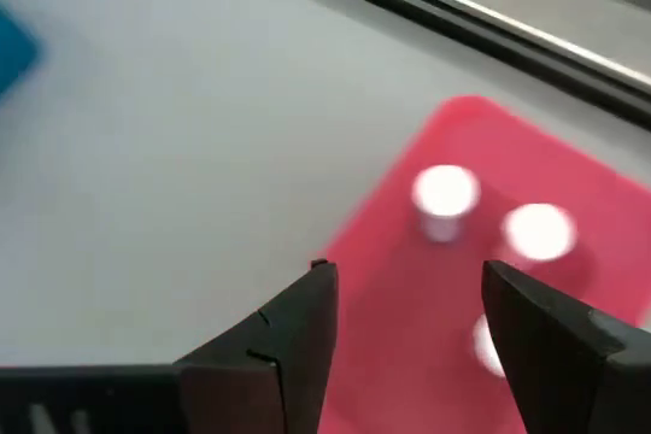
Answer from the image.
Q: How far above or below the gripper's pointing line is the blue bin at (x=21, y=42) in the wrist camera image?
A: up: 79 mm
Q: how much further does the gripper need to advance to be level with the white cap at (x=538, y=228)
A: 73 mm
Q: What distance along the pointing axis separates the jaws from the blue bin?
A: 258 mm
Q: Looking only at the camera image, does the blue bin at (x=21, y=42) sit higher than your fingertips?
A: yes
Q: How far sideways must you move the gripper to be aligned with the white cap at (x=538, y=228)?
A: right: 61 mm
